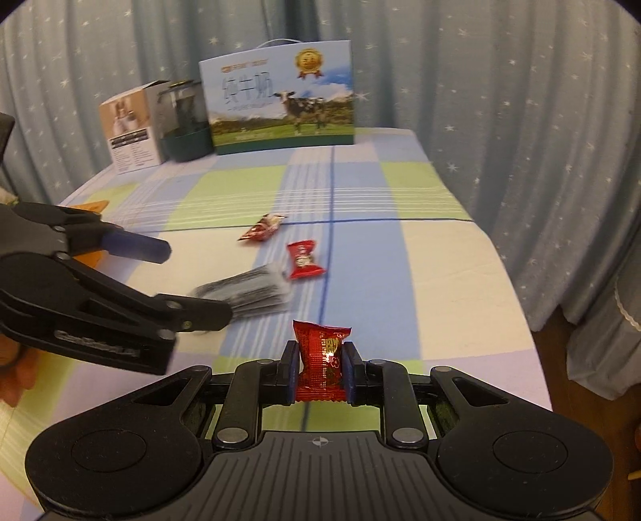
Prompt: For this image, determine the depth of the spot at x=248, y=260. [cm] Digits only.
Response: 29.1

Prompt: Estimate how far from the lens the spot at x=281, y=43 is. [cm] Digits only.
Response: 51.4

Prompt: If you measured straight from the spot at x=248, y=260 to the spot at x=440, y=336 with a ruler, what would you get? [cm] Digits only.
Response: 19.0

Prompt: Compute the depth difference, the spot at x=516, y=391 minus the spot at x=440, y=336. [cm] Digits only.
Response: -4.4

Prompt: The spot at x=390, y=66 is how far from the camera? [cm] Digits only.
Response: 56.0

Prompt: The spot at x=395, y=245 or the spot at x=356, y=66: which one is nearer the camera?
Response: spot at x=395, y=245

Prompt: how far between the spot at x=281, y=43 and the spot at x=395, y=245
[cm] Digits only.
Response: 56.2

